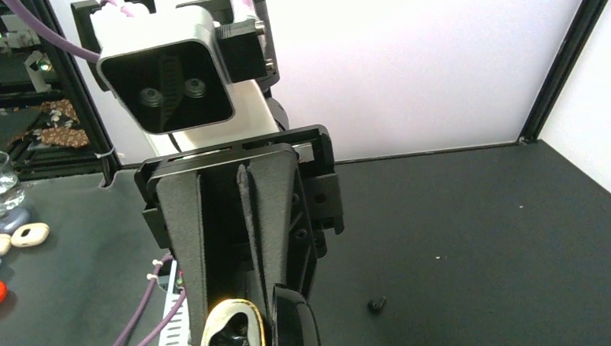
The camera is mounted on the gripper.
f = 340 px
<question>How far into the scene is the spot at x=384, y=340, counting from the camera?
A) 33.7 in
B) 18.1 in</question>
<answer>B</answer>
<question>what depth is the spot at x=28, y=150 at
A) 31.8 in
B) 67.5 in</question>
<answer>A</answer>
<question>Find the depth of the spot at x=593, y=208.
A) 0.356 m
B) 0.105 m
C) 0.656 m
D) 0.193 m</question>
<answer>C</answer>
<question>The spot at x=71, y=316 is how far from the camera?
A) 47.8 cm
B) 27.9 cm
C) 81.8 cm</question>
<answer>A</answer>
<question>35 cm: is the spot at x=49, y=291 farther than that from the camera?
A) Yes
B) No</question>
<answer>A</answer>
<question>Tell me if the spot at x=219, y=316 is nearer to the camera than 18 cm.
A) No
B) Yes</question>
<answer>B</answer>
